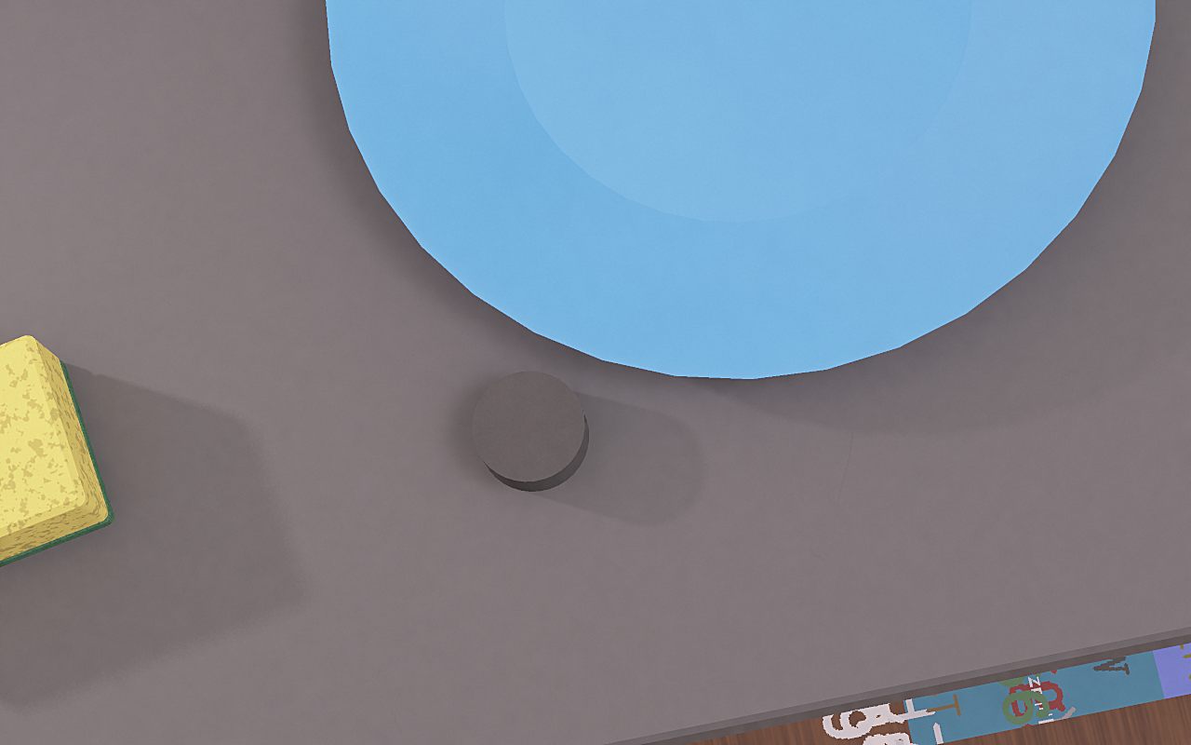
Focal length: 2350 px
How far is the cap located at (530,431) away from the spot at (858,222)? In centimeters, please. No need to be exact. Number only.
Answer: 12
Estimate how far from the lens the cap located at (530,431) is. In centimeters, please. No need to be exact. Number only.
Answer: 71
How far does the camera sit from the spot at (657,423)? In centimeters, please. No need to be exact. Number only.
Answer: 73
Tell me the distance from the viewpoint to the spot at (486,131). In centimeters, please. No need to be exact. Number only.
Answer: 75
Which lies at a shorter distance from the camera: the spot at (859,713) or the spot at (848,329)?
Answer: spot at (848,329)
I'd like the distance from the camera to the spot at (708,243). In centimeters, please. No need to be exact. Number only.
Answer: 73
